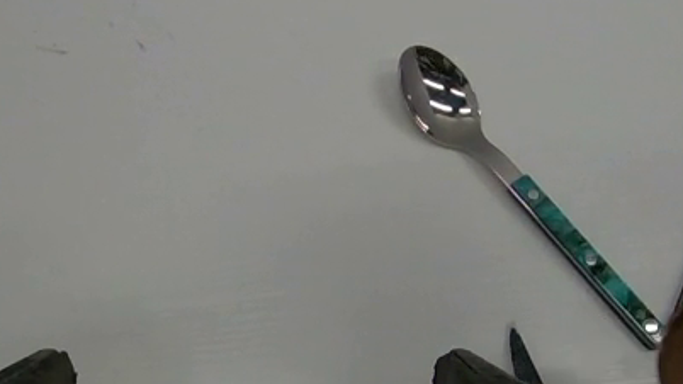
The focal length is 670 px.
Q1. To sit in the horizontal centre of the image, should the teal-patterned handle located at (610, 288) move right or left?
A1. left

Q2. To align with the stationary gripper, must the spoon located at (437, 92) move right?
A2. Nope.

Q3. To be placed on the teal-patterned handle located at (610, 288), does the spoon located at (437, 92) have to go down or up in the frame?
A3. down

